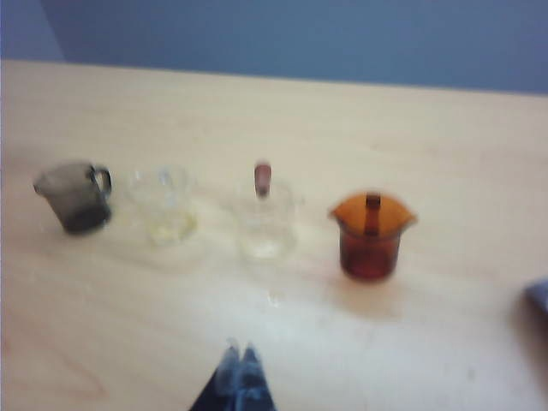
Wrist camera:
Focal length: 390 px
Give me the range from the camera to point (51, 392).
28.8 cm
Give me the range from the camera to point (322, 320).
31.5 cm
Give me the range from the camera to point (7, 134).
63.8 cm
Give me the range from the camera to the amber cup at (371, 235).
30.8 cm
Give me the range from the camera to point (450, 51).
101.4 cm
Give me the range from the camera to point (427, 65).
106.1 cm
